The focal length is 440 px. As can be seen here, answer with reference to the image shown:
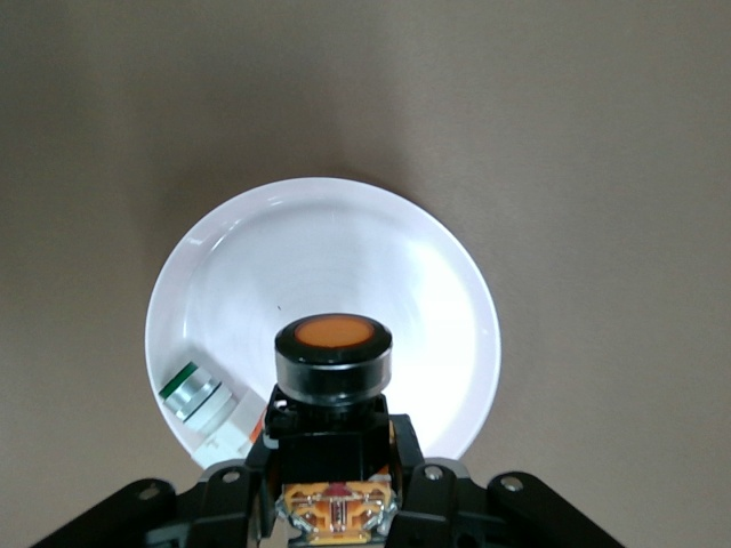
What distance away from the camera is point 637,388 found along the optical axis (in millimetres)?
251

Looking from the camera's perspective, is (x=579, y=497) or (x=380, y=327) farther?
(x=579, y=497)

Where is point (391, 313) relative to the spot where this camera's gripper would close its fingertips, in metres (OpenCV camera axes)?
(0.023, -0.039, 0.078)

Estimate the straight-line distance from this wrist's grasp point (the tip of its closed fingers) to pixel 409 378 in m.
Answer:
0.091

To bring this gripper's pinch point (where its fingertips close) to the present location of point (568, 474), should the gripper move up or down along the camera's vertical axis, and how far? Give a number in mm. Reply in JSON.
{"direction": "down", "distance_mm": 59}

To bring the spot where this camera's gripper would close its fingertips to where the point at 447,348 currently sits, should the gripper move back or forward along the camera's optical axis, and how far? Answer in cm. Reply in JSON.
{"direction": "forward", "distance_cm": 8.0}

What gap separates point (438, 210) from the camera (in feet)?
0.766

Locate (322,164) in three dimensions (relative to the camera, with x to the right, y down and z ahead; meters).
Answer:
(-0.024, -0.058, 0.230)

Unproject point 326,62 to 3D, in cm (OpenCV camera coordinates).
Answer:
(-2.1, -10.7, 22.0)

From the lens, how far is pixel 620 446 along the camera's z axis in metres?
0.258

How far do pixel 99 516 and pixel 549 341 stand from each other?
8.67 inches

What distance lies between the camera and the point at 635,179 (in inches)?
8.99

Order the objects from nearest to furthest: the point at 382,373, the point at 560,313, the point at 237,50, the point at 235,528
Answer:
1. the point at 235,528
2. the point at 382,373
3. the point at 237,50
4. the point at 560,313

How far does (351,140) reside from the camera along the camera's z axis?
22.7 cm

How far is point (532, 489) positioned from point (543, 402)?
161 millimetres

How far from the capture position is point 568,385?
252 mm

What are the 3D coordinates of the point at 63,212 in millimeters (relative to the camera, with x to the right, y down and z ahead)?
(-164, -34, 236)

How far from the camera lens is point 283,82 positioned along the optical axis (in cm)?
22.2

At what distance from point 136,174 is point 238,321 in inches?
3.71

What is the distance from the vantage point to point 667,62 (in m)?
0.217

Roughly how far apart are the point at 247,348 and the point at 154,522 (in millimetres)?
146

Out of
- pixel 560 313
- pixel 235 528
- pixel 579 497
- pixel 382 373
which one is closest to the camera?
pixel 235 528

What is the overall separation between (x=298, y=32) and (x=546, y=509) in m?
0.222

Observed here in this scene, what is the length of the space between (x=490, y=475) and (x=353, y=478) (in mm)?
167

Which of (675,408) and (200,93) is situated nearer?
(200,93)

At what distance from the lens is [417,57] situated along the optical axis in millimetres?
219

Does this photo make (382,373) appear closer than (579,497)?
Yes
